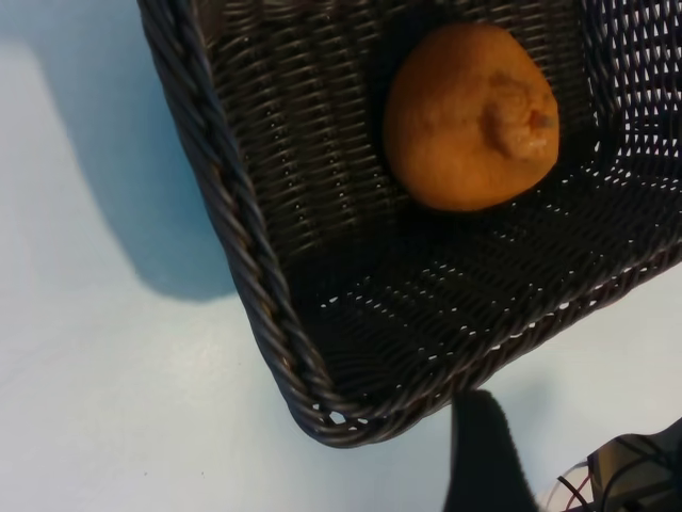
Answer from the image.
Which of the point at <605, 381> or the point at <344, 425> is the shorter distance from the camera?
The point at <344, 425>
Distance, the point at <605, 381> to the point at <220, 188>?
0.366 metres
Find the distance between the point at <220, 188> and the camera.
0.159 metres
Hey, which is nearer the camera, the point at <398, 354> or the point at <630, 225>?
The point at <398, 354>
